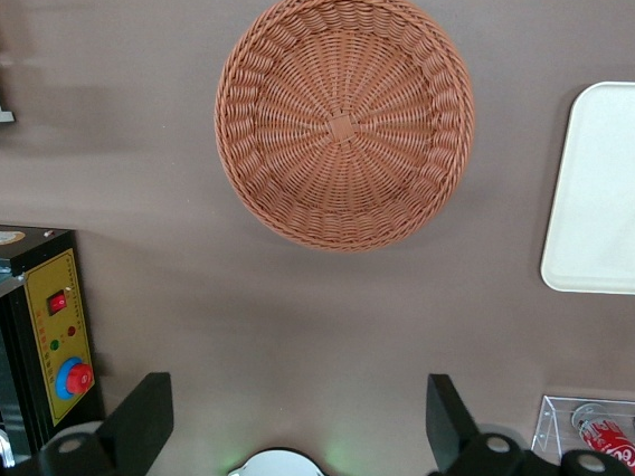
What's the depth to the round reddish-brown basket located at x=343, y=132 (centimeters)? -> 53cm
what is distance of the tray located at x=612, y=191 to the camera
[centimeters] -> 53cm
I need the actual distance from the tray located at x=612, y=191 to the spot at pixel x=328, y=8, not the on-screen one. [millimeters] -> 410mm
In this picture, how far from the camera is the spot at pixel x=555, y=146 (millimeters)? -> 519mm
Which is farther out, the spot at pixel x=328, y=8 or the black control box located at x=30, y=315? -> The black control box located at x=30, y=315
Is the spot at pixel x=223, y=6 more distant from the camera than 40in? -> No
